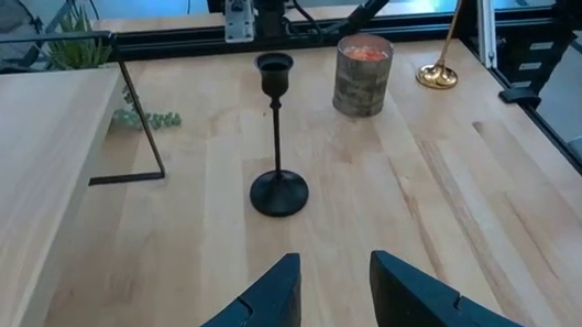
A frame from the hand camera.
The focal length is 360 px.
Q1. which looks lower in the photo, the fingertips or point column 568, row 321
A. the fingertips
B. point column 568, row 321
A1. B

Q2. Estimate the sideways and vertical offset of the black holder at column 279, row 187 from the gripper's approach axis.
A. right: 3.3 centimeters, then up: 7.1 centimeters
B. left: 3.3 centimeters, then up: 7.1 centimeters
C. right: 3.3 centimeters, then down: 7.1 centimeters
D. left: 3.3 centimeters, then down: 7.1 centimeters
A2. D

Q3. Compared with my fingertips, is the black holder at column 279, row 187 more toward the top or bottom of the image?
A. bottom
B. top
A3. B

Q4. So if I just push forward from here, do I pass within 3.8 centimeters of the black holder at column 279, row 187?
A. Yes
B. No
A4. B

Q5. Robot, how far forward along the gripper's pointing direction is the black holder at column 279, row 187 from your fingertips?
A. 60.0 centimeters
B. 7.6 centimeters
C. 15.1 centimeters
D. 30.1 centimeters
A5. D

